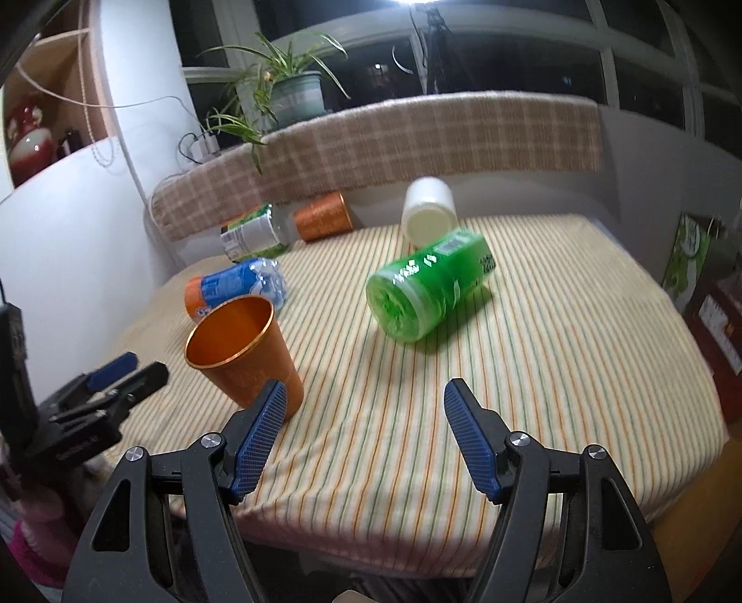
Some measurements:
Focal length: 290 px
For a two-finger grasp, how wide is the green bottle?
Answer:
Approx. 0.056 meters
What is the Euclidean distance between the potted spider plant at (290, 93) and the green bottle at (413, 291)?
Answer:
Approx. 0.508 meters
I'm trying to tell which is farther from the camera, the potted spider plant at (290, 93) or the white cup at (429, 212).
Answer:
The potted spider plant
